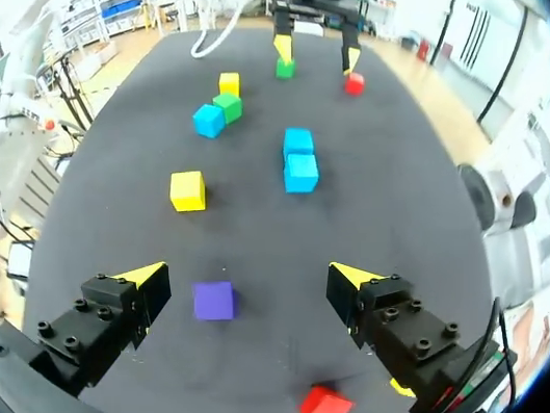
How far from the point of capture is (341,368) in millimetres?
159

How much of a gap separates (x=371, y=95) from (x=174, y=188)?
403mm

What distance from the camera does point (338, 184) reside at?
0.843 ft

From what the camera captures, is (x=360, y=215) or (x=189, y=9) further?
(x=189, y=9)

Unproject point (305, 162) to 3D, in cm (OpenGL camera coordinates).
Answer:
(3.2, 4.6, -22.9)

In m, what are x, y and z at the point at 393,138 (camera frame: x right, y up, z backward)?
(0.200, 0.107, -0.315)

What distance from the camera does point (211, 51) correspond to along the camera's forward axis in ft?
1.331

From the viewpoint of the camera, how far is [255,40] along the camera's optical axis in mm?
457

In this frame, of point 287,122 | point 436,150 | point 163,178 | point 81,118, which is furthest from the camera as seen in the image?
point 81,118

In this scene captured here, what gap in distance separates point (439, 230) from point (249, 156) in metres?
0.280

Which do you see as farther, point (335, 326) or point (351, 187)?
point (351, 187)

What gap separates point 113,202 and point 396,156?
0.395m

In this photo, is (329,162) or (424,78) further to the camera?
(424,78)

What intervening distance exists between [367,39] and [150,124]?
13.955ft

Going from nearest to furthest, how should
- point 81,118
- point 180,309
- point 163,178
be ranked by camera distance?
point 180,309 < point 163,178 < point 81,118

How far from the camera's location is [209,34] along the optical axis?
470 mm

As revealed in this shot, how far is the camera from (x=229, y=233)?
21.3 centimetres

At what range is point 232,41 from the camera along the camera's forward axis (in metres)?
0.445

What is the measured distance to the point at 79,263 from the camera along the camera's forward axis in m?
0.167

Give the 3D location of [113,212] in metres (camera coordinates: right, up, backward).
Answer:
(-0.184, -0.011, -0.204)

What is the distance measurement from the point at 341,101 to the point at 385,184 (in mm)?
177

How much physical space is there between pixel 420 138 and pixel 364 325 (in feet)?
1.285

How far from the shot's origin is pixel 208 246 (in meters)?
0.204
